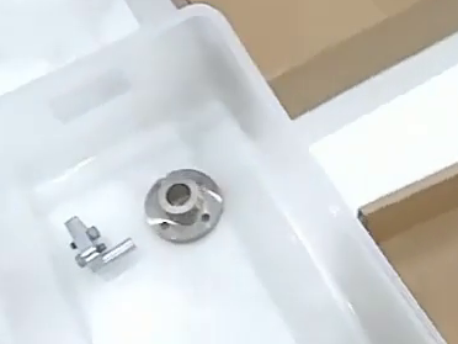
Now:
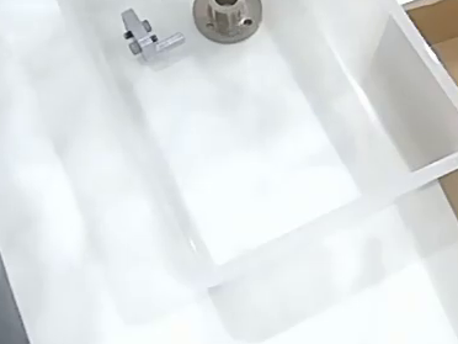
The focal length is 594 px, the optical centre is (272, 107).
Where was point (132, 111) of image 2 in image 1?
[80, 334]
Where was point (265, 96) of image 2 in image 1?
[228, 307]
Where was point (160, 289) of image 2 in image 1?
out of view
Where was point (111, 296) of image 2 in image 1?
out of view
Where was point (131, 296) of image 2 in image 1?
out of view
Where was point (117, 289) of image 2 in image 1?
out of view
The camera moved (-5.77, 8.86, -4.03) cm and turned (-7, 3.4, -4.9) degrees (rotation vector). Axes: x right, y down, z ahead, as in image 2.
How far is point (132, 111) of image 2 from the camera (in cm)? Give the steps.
Match in image 1: (80, 334)
Lens distortion: small
With the camera's turn undone = (80, 334) rotated by (7, -3.4, 4.9) degrees = (33, 240)
Shift in y = 240 − 111 = 129 px
Pixels from centre = 240 − 107 = 133 px
Depth = (focal length × move down − pixels from centre × move ahead) ÷ shift = (594 × 8.86 − 133 × (-4.03)) ÷ 129 = (5262.84 − (-535.99)) ÷ 129 = 5798.83 ÷ 129 = 45.0 cm
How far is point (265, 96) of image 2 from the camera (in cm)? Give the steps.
Match in image 1: (228, 307)
Lens distortion: small
With the camera's turn undone = (228, 307) rotated by (7, -3.4, 4.9) degrees = (181, 224)
Shift in y = 224 − 96 = 128 px
Pixels from centre = 224 − 107 = 117 px
Depth = (focal length × move down − pixels from centre × move ahead) ÷ shift = (594 × 8.86 − 117 × (-4.03)) ÷ 128 = (5262.84 − (-471.51)) ÷ 128 = 5734.35 ÷ 128 = 44.8 cm
